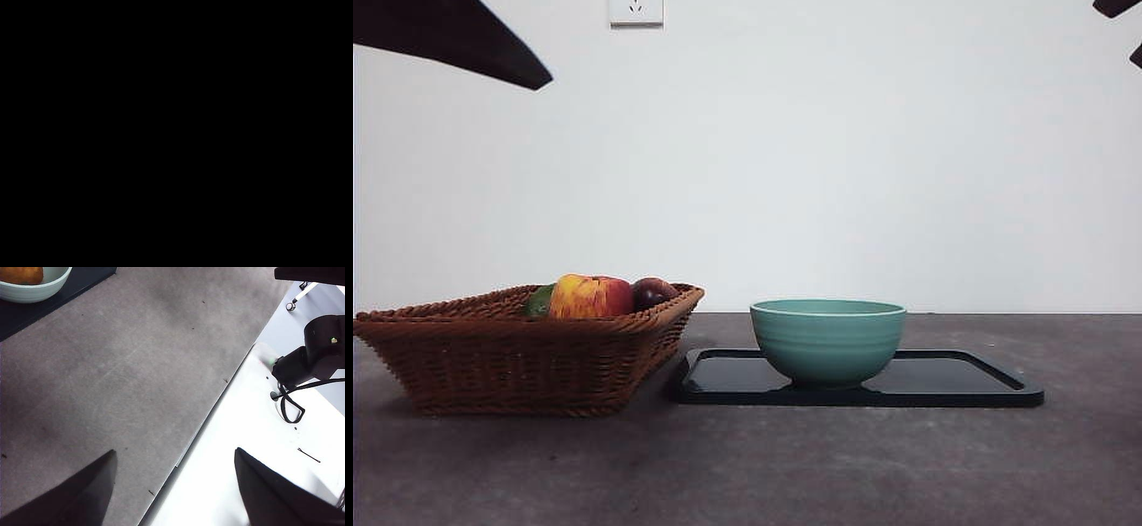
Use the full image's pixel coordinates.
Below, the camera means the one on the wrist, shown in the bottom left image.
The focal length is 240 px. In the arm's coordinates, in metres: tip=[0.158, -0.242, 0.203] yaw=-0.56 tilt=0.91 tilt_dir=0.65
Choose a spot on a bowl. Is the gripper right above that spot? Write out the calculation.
Bowl: at (40, 288)
Where the gripper would land: (110, 493)
Gap right in the image ≈ -0.110 m
Gap up in the image ≈ 0.196 m
Image right, in the arm's axes = (cos(yaw), sin(yaw)) = (cos(-0.56), sin(-0.56)) = (0.847, -0.531)
Image up, in the arm's axes = (-sin(yaw), cos(yaw)) = (0.531, 0.847)
Move = gap right · image right + gap up · image up = -0.110 · (0.847, -0.531) + 0.196 · (0.531, 0.847) = (0.011, 0.224) m
New position = tip + move = (0.158, -0.242) + (0.011, 0.224) = (0.169, -0.018) m
Length of the move = √(0.011² + 0.224²) = 0.224 m
Lined up (within 0.02 m)? 0.224 ≥ 0.02, so no
